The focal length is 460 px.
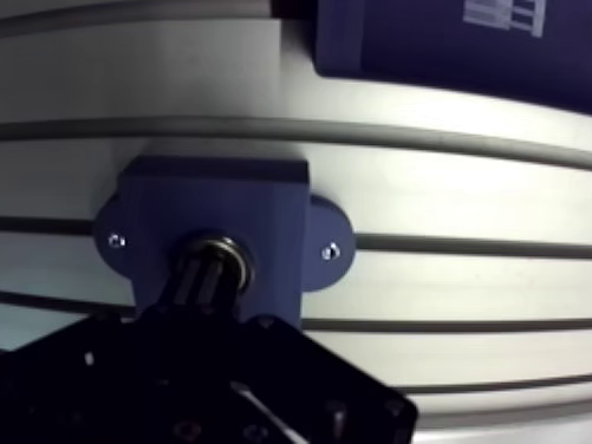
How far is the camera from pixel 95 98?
0.174 metres

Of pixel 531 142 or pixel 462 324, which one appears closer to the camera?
pixel 531 142

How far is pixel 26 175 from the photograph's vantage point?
190 millimetres

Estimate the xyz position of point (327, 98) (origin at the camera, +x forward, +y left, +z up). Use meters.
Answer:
(0.176, -0.013, 0.049)

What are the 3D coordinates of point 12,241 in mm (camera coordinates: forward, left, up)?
(208, 151, -10)

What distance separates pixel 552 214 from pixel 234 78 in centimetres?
16.1

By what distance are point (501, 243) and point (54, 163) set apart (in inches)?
8.62

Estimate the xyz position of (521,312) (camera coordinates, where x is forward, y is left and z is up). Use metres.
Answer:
(0.224, -0.125, -0.049)

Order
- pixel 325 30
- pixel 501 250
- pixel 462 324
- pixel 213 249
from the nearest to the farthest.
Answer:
pixel 325 30 → pixel 213 249 → pixel 501 250 → pixel 462 324

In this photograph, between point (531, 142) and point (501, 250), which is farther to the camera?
point (501, 250)

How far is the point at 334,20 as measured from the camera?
0.134 metres

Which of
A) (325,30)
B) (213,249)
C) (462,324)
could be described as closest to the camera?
(325,30)

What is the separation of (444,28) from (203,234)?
12.3cm

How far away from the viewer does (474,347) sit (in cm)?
23.5

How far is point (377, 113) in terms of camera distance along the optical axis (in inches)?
7.01

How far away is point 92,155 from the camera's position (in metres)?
0.187

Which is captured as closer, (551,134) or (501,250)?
(551,134)

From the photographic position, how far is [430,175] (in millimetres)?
190

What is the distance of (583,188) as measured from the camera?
0.190 metres

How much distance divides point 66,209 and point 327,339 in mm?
148

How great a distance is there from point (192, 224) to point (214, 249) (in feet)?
0.044

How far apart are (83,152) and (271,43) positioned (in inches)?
3.77

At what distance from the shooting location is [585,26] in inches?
5.87
